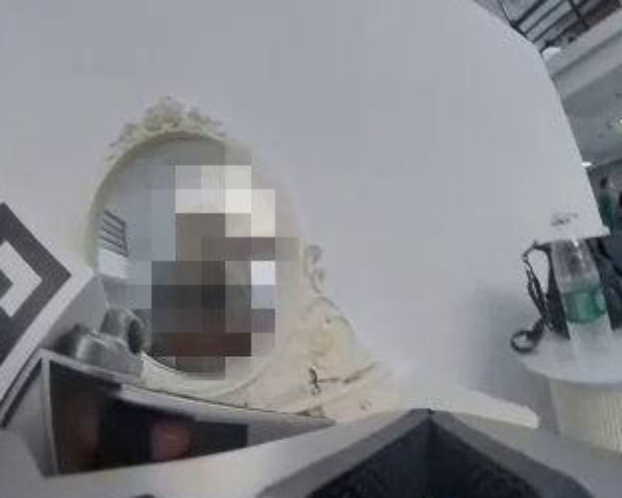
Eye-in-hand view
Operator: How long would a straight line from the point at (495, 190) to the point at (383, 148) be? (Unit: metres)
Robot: approximately 0.448 metres
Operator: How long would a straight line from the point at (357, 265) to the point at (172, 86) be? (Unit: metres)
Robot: approximately 0.680 metres
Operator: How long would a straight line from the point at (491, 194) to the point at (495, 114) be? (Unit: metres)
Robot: approximately 0.375 metres
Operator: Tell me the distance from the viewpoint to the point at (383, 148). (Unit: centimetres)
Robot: approximately 86.8 centimetres
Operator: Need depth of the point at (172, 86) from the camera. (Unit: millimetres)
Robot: approximately 782 millimetres
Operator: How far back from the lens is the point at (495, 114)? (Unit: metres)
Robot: approximately 1.000 metres
